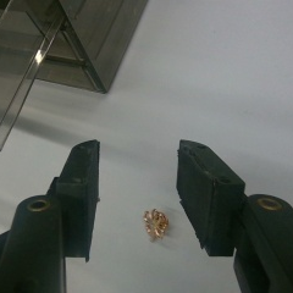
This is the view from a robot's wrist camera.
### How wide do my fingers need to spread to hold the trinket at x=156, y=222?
~1.4 cm.

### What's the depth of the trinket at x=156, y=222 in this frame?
~15.3 cm.

